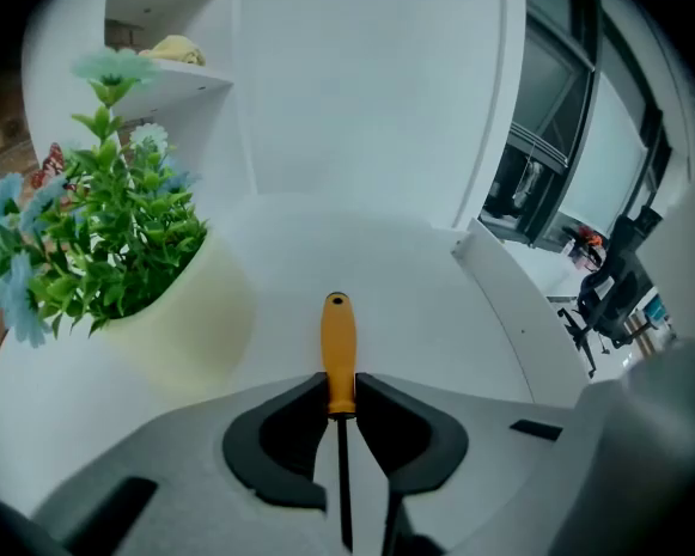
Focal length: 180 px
Q1. Pick the farther one: the point at column 252, row 310 or the point at column 385, row 393.
A1. point at column 252, row 310

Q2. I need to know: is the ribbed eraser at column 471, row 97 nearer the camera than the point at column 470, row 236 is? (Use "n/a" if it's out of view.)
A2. n/a

Q3. Which is closer: the point at column 244, row 190, the point at column 188, row 266?
A3. point at column 188, row 266

Q4. At which pixel can you see a screwdriver, and how far away, in inches? (Use "n/a" if it's out of view.)
A4. column 337, row 340, 4.7 inches

